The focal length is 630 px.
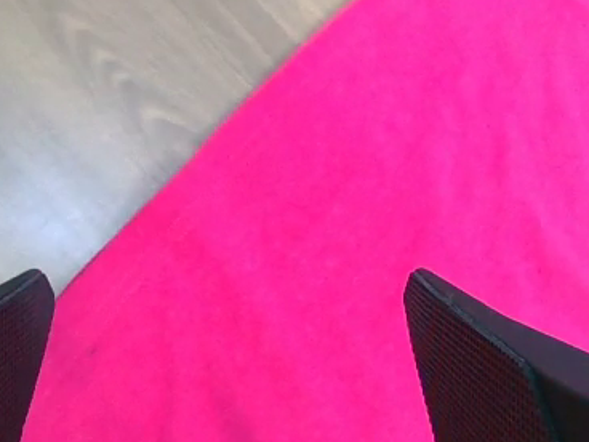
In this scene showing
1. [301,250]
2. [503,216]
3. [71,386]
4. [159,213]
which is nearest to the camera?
[71,386]

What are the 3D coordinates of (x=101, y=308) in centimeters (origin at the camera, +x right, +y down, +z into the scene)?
(-7.9, 3.6, 25.2)

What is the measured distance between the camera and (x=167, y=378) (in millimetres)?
258

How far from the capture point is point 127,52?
0.881 feet

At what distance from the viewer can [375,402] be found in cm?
29.2

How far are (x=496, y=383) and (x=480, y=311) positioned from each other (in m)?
0.021

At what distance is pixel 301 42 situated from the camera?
0.985 ft

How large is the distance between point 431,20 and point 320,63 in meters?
0.070

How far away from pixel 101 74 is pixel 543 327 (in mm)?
251

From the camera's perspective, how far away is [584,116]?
359 mm

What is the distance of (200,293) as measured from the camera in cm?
26.7

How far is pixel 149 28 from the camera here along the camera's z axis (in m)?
0.273

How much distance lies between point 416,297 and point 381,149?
172 millimetres

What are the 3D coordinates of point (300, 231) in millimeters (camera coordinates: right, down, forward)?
(2, 5, 287)

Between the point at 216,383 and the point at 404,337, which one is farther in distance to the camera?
the point at 404,337

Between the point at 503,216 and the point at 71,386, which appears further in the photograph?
the point at 503,216

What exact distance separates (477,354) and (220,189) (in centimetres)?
18.5

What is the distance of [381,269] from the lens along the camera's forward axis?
300 millimetres

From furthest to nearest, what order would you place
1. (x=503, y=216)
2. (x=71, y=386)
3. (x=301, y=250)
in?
(x=503, y=216), (x=301, y=250), (x=71, y=386)

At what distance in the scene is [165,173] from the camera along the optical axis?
26.9cm

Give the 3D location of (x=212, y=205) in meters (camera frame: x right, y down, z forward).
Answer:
(-0.036, -0.007, 0.274)

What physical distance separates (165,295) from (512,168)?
193 mm

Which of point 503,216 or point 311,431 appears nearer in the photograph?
point 311,431
